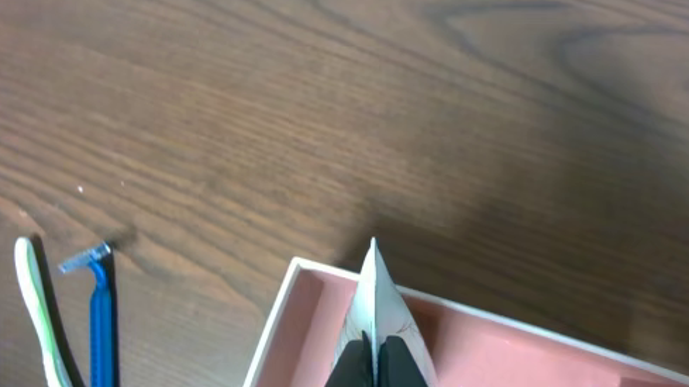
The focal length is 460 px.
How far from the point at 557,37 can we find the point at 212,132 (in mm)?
260

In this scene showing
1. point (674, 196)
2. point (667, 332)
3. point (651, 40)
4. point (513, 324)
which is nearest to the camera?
point (513, 324)

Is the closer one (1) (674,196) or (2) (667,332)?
(2) (667,332)

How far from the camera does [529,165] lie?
30.1cm

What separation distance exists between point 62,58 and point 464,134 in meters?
0.310

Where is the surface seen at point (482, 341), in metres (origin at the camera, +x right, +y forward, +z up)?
(0.084, 0.269, -0.090)

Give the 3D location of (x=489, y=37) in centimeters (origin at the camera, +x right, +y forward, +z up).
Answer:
(10.8, 33.4, 11.6)

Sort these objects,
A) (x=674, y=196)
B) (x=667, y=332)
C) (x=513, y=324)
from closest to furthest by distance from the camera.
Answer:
1. (x=513, y=324)
2. (x=667, y=332)
3. (x=674, y=196)

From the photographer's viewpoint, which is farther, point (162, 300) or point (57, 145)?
point (57, 145)

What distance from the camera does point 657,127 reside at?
30.0 cm

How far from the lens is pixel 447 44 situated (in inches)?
13.24

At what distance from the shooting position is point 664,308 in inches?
10.40

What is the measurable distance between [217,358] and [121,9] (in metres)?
0.282

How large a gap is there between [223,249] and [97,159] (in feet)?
0.385

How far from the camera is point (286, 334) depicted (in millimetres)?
227

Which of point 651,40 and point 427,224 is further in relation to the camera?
point 651,40

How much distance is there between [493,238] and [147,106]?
26.4cm

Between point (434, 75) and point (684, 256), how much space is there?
0.203 m

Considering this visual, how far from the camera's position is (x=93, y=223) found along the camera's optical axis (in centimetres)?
32.1

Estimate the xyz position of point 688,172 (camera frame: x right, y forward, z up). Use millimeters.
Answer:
(229, 288, 14)

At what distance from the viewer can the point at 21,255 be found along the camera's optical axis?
1.013 feet

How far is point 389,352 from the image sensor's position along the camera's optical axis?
83 mm

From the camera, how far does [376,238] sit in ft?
0.974
